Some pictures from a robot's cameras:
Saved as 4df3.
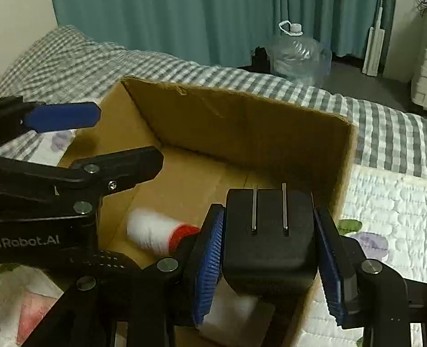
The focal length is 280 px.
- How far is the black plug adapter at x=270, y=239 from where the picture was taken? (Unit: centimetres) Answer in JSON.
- {"estimate_cm": 10.6}
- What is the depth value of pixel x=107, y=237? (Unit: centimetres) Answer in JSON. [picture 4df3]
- {"estimate_cm": 28.4}
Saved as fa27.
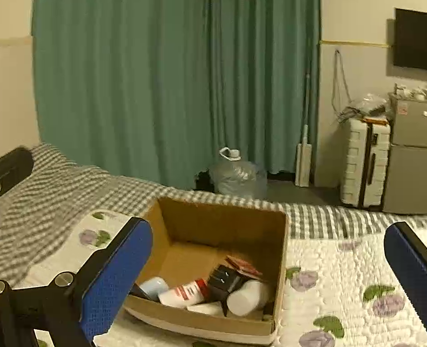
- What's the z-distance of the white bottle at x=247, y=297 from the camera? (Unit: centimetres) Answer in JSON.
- {"estimate_cm": 33.8}
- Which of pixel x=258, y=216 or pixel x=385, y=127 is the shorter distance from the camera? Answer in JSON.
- {"estimate": "pixel x=258, y=216"}
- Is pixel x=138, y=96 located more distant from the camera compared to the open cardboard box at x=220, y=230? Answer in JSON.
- {"estimate": true}
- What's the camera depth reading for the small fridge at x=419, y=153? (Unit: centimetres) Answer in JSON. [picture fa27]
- {"estimate_cm": 138.9}
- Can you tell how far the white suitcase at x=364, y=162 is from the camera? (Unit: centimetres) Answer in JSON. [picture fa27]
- {"estimate_cm": 154.9}
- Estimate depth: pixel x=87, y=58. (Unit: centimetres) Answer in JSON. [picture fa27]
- {"estimate_cm": 119.0}
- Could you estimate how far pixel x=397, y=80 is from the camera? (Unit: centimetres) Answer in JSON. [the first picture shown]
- {"estimate_cm": 158.1}
